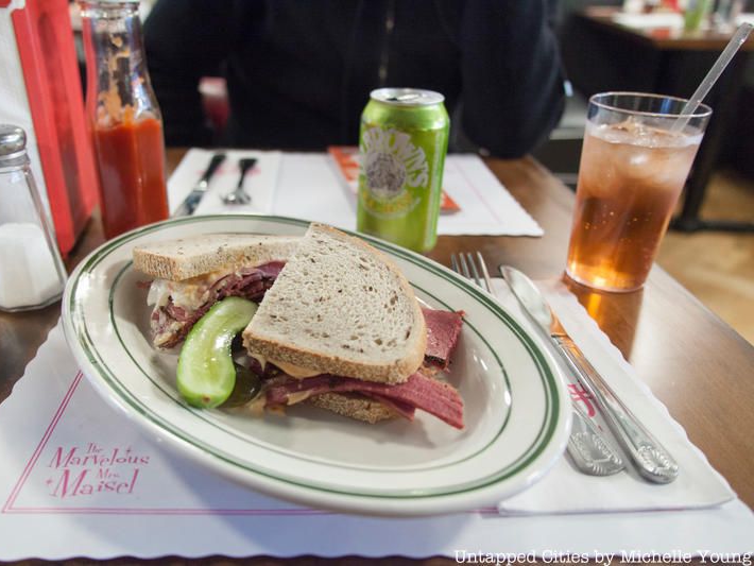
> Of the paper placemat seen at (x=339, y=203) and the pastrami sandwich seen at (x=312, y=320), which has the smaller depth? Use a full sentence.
Between the paper placemat seen at (x=339, y=203) and the pastrami sandwich seen at (x=312, y=320), the one more in the foreground is the pastrami sandwich.
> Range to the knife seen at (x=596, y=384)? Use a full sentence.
The distance from the camera to the knife seen at (x=596, y=384) is 43.0 cm.
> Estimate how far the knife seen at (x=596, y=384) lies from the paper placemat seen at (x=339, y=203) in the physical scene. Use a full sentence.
Between the paper placemat seen at (x=339, y=203) and the knife seen at (x=596, y=384), the distance is 33.6 cm.
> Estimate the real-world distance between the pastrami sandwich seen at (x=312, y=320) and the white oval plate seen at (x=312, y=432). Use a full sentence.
A string stretched from the pastrami sandwich seen at (x=312, y=320) to the white oval plate seen at (x=312, y=432) would measure 6.6 cm.
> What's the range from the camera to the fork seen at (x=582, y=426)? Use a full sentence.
The fork seen at (x=582, y=426) is at a depth of 40.2 cm.
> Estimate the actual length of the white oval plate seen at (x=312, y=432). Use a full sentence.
Taking its longest dimension, the white oval plate seen at (x=312, y=432) measures about 26.0 cm.
